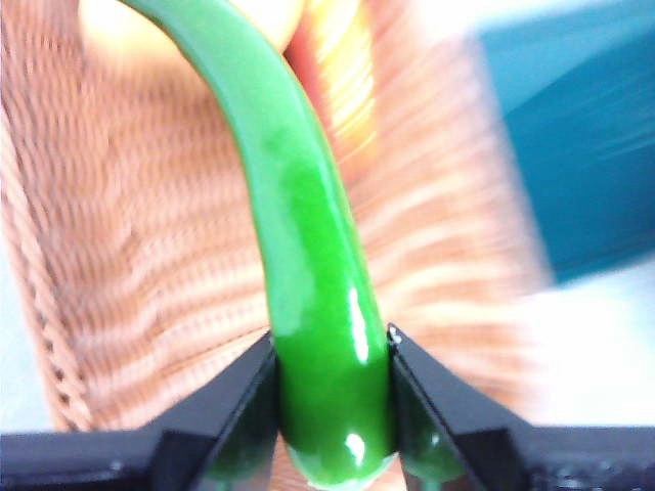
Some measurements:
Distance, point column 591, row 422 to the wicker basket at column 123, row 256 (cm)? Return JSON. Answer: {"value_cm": 29.1}
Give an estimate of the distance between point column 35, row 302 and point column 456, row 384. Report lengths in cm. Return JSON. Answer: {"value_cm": 17.4}
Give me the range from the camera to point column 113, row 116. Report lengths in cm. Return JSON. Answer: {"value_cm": 25.1}
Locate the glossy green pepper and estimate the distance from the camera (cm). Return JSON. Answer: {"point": [307, 225], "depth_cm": 10.4}
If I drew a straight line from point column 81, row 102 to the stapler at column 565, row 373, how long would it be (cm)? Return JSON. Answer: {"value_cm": null}
